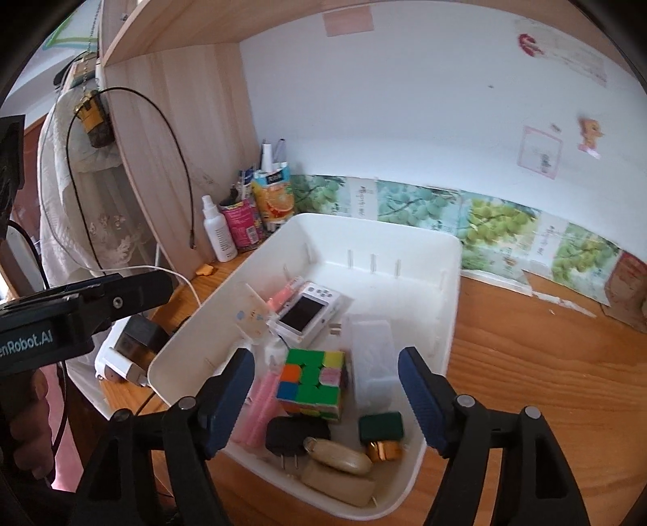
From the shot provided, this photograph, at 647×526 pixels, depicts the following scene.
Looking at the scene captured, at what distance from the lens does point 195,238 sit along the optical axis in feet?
1.377

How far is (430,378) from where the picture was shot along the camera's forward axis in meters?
0.086

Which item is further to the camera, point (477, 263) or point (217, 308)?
point (477, 263)

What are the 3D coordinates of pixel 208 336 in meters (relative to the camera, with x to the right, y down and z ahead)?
(-0.135, 0.057, 0.256)

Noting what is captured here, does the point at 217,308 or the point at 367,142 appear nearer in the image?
the point at 217,308

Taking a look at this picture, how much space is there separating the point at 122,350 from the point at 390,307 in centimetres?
40.9

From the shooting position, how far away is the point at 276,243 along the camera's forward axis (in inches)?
13.45

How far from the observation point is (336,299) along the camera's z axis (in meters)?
0.316

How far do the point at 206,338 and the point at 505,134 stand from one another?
49.8 centimetres

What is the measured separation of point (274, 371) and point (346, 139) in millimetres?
396

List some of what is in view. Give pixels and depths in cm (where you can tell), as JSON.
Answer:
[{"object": "white bin", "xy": [453, 283]}, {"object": "desk", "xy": [546, 384]}, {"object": "cube", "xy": [313, 382], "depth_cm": 20.3}]

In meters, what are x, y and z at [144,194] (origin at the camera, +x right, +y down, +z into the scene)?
(-0.295, -0.148, 0.305)

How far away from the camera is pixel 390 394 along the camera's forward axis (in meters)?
0.175

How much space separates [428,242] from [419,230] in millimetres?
21

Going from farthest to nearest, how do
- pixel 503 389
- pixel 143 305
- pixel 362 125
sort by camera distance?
1. pixel 362 125
2. pixel 503 389
3. pixel 143 305

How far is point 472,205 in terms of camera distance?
1.186 feet

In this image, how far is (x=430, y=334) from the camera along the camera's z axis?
28.6 centimetres

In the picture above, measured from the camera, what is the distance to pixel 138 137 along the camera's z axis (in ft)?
0.832
